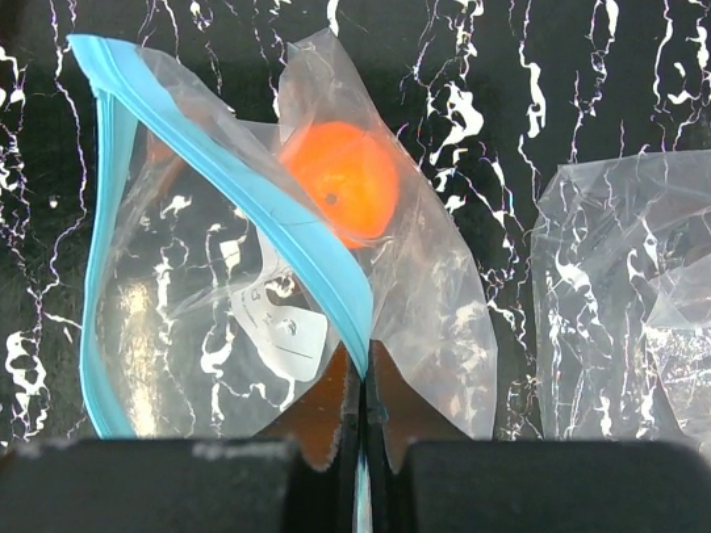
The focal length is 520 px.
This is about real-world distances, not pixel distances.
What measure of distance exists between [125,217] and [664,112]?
394 millimetres

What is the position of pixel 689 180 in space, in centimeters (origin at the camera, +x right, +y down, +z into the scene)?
(24.3, -6.3, 36.8)

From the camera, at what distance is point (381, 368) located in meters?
0.117

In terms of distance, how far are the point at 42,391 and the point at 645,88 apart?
0.476 meters

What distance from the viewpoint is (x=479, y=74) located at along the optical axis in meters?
0.362

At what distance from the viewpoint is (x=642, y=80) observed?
0.368 metres

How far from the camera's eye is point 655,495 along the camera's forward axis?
0.101ft

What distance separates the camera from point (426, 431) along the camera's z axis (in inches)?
3.22

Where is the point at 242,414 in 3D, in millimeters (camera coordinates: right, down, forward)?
(-80, 104, 361)

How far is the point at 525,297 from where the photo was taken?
36.8 centimetres

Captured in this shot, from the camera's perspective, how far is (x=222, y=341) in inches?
14.22

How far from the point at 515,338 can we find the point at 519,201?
0.098 m

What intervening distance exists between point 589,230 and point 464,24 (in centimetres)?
17.1

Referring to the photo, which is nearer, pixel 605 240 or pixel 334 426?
pixel 334 426

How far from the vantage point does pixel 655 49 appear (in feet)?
1.208

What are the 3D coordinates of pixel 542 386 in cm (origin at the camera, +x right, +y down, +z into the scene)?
(13.7, 8.8, 37.0)

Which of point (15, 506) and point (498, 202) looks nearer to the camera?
point (15, 506)

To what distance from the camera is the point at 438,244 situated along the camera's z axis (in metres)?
0.360

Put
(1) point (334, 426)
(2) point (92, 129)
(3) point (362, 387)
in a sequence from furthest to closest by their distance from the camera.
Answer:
(2) point (92, 129) → (3) point (362, 387) → (1) point (334, 426)

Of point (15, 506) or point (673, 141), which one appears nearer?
point (15, 506)

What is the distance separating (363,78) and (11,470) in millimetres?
356

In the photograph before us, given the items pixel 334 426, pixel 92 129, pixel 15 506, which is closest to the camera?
pixel 15 506

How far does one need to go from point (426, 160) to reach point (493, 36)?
10.0 centimetres
